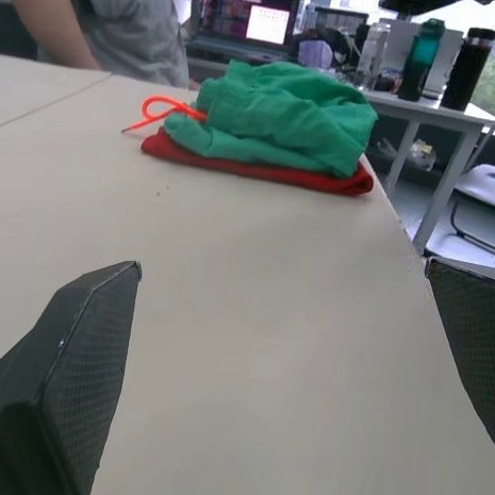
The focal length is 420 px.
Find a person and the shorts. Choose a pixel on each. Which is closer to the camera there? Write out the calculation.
Person: at (99, 27), depth ≈ 90.1 cm
Shorts: at (290, 116), depth ≈ 39.0 cm
Compare the depths: 39.0 < 90.1
Closer: shorts
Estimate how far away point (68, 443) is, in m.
0.06
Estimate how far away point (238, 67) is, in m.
0.47
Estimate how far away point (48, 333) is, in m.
0.06
